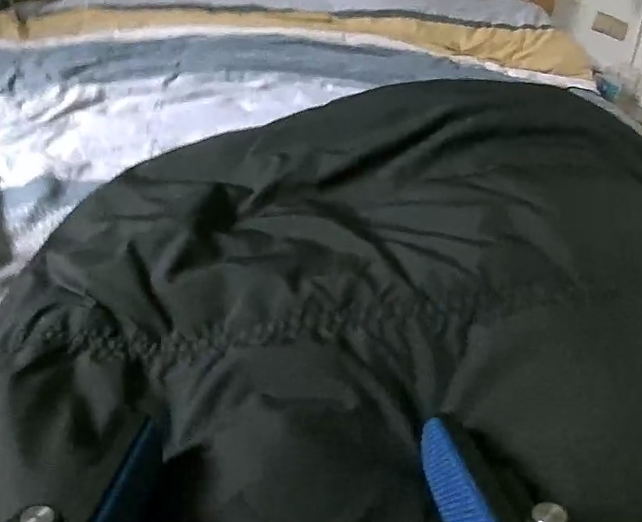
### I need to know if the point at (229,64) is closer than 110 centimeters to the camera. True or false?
true

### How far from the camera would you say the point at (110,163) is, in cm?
47.5 centimeters or so.

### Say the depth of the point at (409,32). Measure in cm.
Its depth is about 109.9 centimeters.

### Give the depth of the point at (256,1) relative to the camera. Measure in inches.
The camera is 44.5 inches from the point at (256,1).

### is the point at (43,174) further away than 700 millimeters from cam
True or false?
false

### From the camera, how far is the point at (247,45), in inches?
About 34.8 inches.

